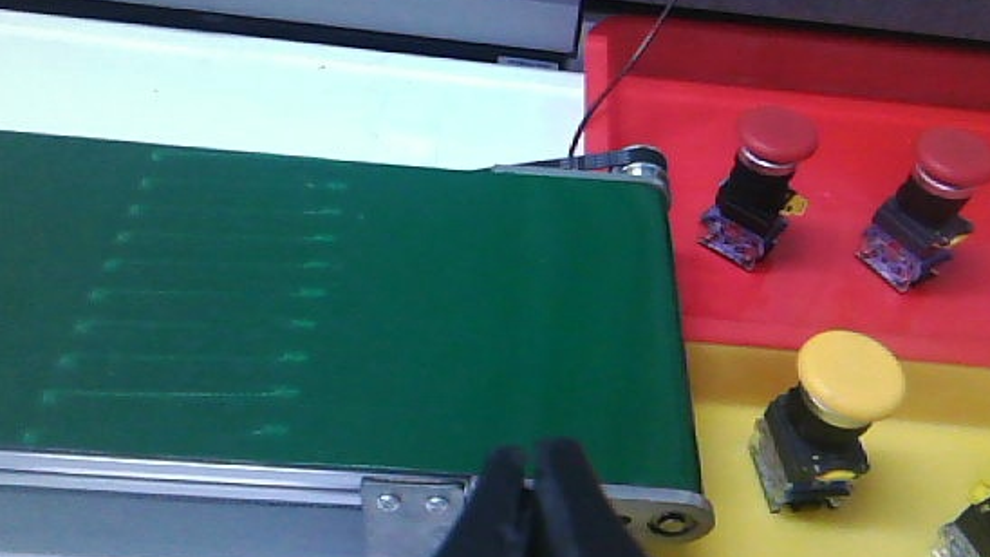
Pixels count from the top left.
<question>Checking: how far is the red button at (x=777, y=136) from my camera right now, in metres? Round it.</question>
<answer>0.40</answer>
<question>Teleop here, how wide is the red button at (x=777, y=136) so I can set the jaws, in metres? Round it.</question>
<answer>0.03</answer>
